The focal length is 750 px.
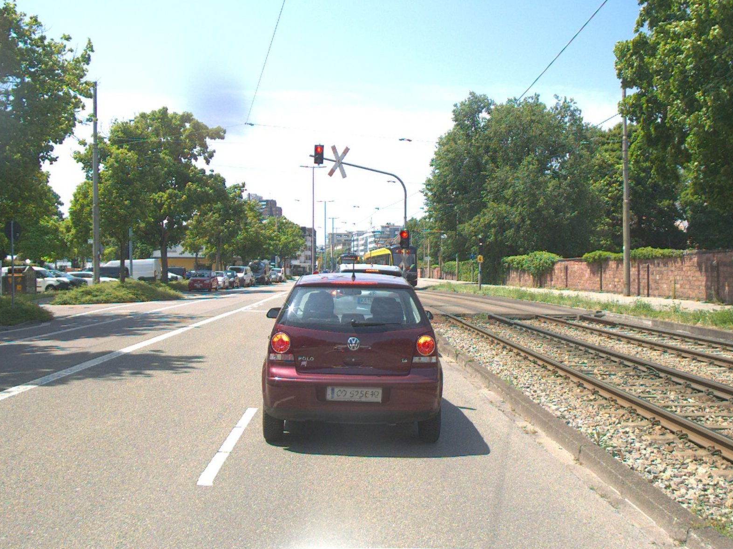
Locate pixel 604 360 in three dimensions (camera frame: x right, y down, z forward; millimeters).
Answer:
(4292, 1482, 13611)

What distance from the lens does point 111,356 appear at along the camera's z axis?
41.5ft

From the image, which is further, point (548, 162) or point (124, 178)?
point (548, 162)

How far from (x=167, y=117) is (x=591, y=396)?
45.7 m

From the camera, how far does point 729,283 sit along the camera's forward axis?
29.0m

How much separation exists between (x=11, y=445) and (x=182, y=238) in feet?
160

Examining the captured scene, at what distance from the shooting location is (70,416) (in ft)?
25.1

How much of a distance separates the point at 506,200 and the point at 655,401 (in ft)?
218

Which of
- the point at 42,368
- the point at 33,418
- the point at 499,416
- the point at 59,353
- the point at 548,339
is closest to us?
the point at 33,418

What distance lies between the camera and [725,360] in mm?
12873

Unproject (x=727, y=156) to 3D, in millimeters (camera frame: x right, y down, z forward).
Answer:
(12522, -3898, 26223)

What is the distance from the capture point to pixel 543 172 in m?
71.0

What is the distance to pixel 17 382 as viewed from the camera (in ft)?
32.4

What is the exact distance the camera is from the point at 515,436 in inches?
283

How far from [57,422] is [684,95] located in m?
22.2

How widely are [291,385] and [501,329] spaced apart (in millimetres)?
14278

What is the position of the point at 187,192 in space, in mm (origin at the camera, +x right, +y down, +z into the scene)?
(-11771, -5154, 49327)

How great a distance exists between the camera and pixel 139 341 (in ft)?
51.0

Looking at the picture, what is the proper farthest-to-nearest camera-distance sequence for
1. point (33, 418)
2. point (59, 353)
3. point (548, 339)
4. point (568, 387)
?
1. point (548, 339)
2. point (59, 353)
3. point (568, 387)
4. point (33, 418)

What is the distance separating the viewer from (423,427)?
23.0 feet

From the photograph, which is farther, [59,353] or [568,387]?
[59,353]

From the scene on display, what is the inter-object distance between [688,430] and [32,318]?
20.8m

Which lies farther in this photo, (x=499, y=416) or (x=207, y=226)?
(x=207, y=226)
